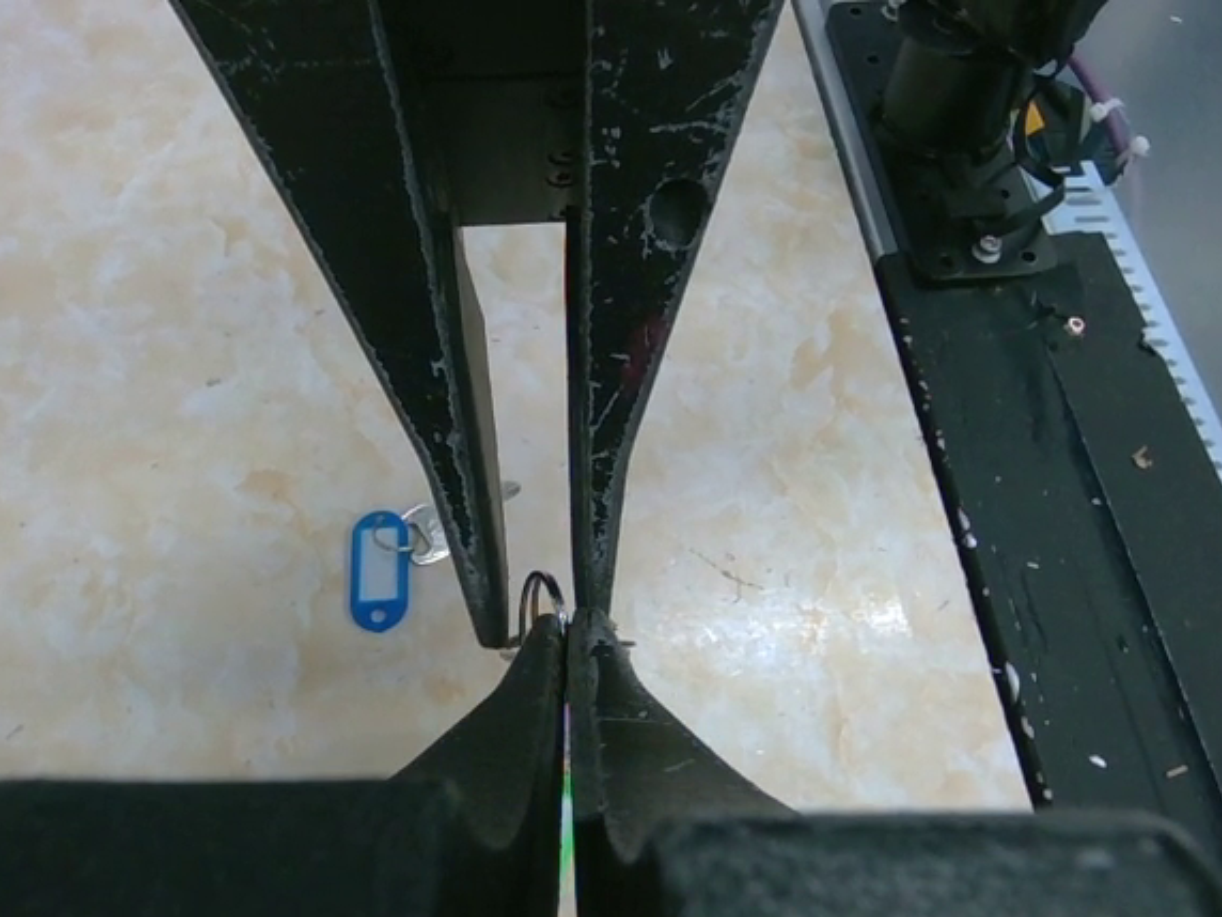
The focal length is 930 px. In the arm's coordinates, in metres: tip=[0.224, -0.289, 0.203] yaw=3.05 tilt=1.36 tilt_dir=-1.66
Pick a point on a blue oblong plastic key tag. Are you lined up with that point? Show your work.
Blue oblong plastic key tag: pixel (379, 539)
Where the gripper would land if it went straight down: (576, 830)
Offset right in the picture ≈ -0.078 m
Offset up in the picture ≈ 0.108 m
Picture right, in the arm's axes = (cos(yaw), sin(yaw)) = (cos(3.05), sin(3.05)) = (-0.996, 0.091)
Picture up, in the arm's axes = (-sin(yaw), cos(yaw)) = (-0.091, -0.996)
Move = offset right × picture right + offset up × picture up = -0.078 × (-0.996, 0.091) + 0.108 × (-0.091, -0.996) = (0.068, -0.115) m
New position = tip + move = (0.224, -0.289) + (0.068, -0.115) = (0.292, -0.404) m
Length of the move = √(0.068² + (-0.115)²) = 0.134 m
Lined up (within 0.02 m)? 0.134 ≥ 0.02, so no
